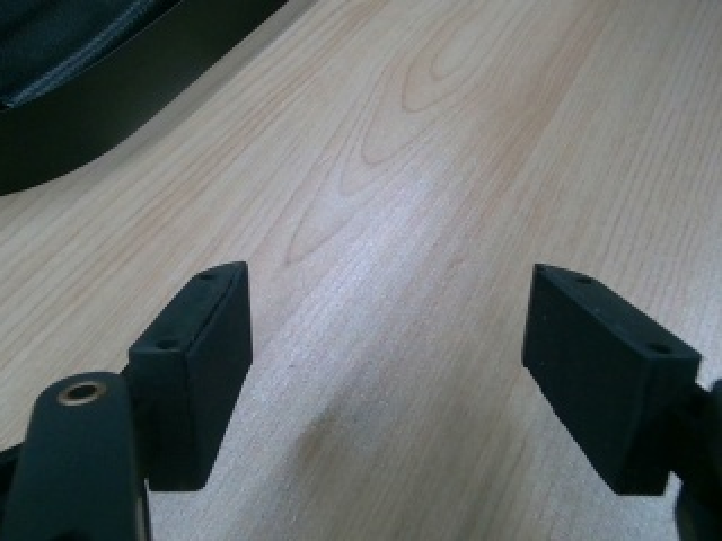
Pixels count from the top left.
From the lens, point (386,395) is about 12.4 centimeters away.
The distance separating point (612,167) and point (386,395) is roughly 10.3 centimeters.
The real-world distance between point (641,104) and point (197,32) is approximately 17.0 centimeters.
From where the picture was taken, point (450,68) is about 19.3 centimeters away.
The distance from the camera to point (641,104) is 17.2 centimeters.
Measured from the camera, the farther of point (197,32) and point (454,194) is point (197,32).
